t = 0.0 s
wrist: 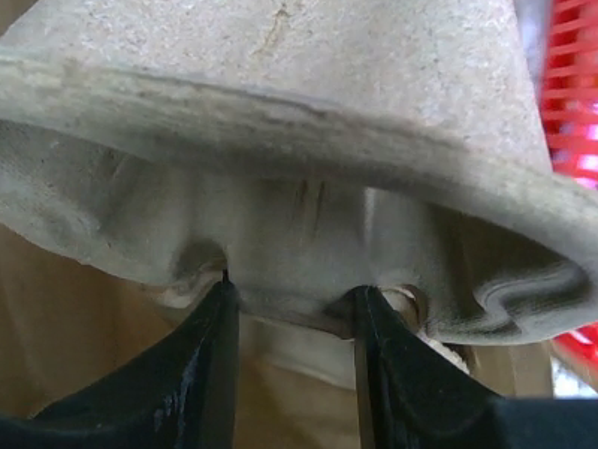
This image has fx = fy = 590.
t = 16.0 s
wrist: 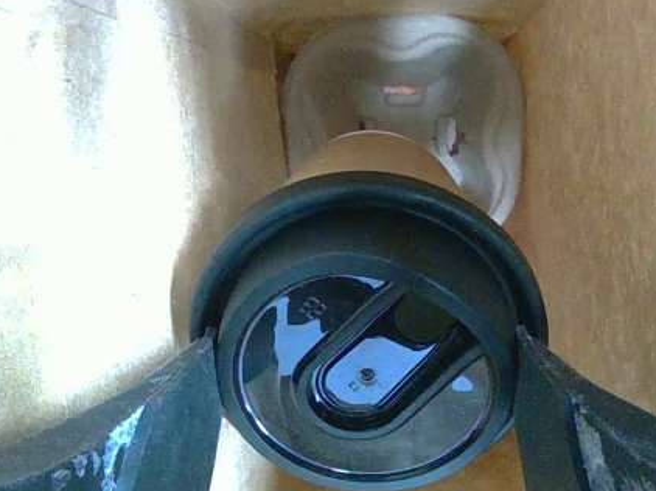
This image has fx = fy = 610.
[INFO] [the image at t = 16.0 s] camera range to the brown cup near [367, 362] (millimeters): 70
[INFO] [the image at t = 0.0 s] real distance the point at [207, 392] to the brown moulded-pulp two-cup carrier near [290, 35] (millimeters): 56
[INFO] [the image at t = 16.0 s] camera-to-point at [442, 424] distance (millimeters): 69
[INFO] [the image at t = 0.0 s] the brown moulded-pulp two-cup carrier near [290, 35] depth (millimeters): 75
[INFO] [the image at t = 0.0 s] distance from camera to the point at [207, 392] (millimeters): 93
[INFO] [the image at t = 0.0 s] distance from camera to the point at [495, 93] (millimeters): 64
